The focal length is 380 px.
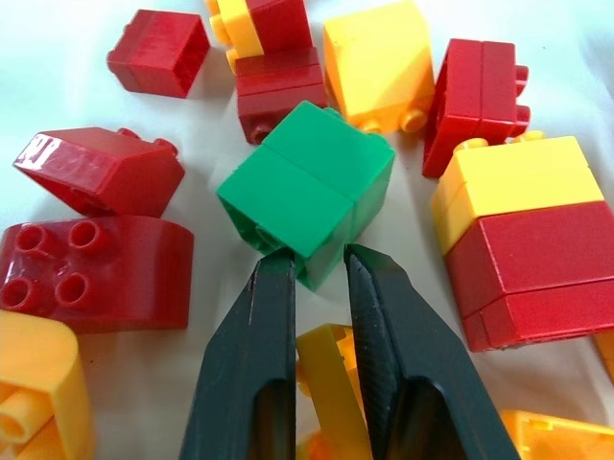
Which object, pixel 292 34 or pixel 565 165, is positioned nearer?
pixel 565 165

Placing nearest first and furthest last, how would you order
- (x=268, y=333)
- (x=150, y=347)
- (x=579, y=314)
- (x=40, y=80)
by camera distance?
1. (x=268, y=333)
2. (x=579, y=314)
3. (x=150, y=347)
4. (x=40, y=80)

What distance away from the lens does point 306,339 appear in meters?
0.093

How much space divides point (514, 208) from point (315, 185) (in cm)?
5.2

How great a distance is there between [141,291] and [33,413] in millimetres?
35

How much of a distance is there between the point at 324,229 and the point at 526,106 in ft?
0.255

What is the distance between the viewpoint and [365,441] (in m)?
0.076

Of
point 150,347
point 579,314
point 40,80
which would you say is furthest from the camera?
point 40,80

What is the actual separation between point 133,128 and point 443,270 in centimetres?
12.8

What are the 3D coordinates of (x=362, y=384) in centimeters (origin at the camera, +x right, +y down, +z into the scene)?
(1.3, 3.3, 7.9)

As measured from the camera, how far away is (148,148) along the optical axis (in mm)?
118

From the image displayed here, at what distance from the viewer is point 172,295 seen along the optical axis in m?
0.107

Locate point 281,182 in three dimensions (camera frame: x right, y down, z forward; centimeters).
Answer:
(-0.6, -1.2, 10.1)

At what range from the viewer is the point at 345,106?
128mm

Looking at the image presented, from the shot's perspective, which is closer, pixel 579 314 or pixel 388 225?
pixel 579 314

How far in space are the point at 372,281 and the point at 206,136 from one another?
99 mm

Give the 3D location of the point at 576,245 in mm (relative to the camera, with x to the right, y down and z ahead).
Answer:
(66, 4, 91)

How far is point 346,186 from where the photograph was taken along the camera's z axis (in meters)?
0.100

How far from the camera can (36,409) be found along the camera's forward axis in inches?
2.92

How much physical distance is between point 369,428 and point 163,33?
15.2cm

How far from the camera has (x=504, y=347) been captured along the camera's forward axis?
0.100 metres

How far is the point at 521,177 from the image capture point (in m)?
0.101

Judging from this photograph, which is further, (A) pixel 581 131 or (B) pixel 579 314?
(A) pixel 581 131
